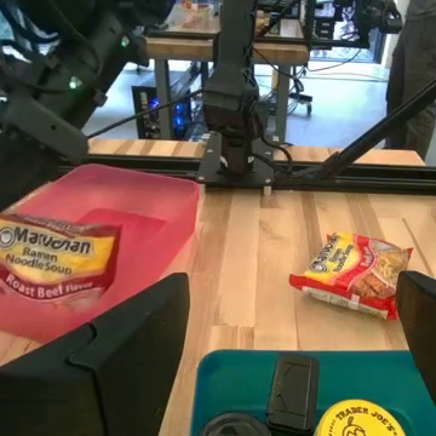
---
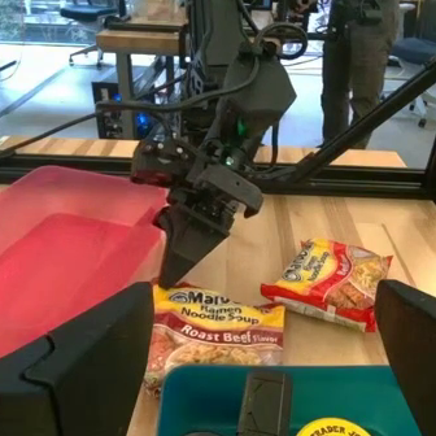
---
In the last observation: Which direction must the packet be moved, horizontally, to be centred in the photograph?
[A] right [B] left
B
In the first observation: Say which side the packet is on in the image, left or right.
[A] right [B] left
A
